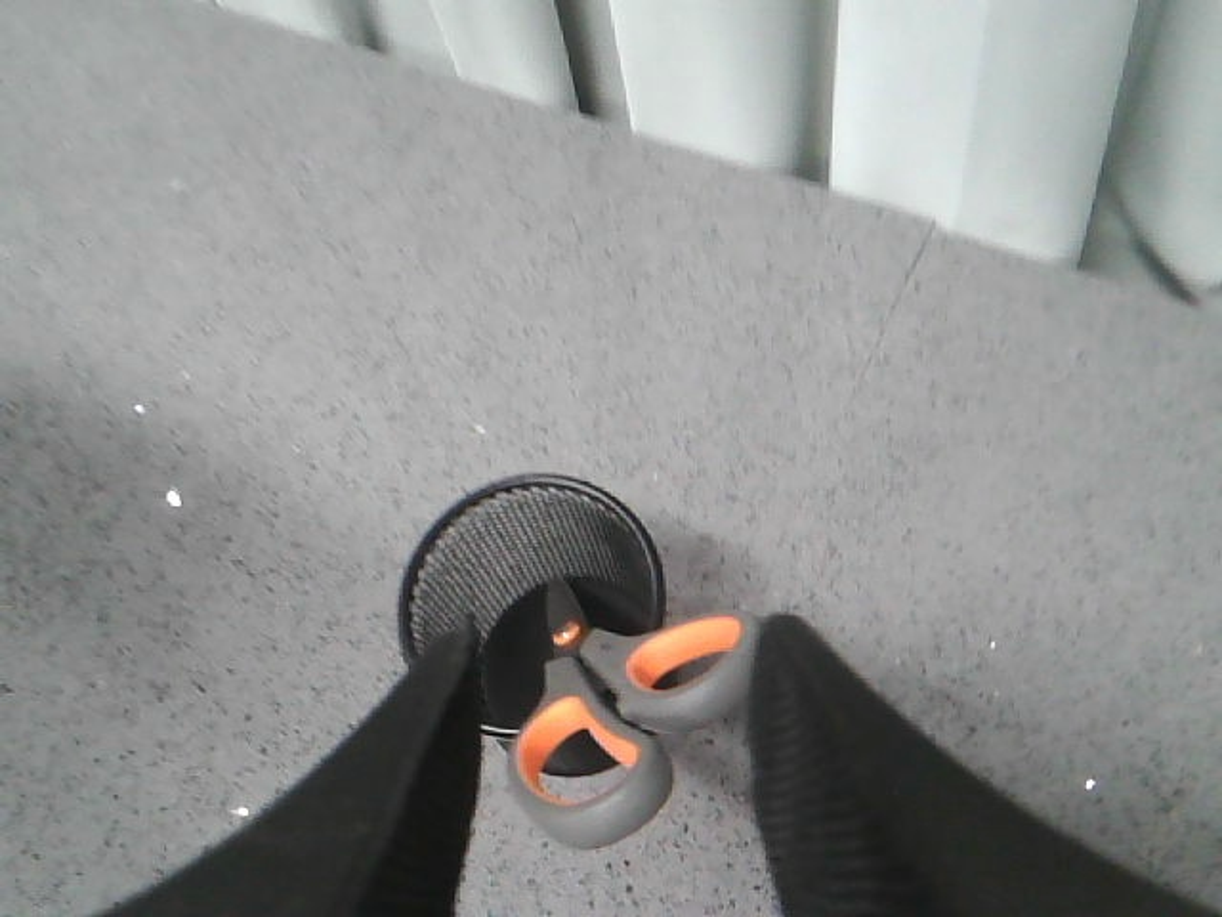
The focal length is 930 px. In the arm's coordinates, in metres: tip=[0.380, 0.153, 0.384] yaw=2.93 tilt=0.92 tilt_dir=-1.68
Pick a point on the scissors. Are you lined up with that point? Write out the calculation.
Scissors: at (604, 692)
Spot straight below the gripper: (729, 906)
Gap right in the picture ~ -0.025 m
Gap up in the picture ~ 0.044 m
Picture right, in the arm's axes = (cos(yaw), sin(yaw)) = (cos(2.93), sin(2.93)) = (-0.978, 0.210)
Picture up, in the arm's axes = (-sin(yaw), cos(yaw)) = (-0.210, -0.978)
Move = gap right * picture right + gap up * picture up = -0.025 * (-0.978, 0.210) + 0.044 * (-0.210, -0.978) = (0.015, -0.048) m
New position = tip + move = (0.380, 0.153) + (0.015, -0.048) = (0.395, 0.105) m
Length of the move = sqrt(0.015**2 + (-0.048)**2) = 0.050 m
Lined up (within 0.02 m)? 0.050 >= 0.02, so no
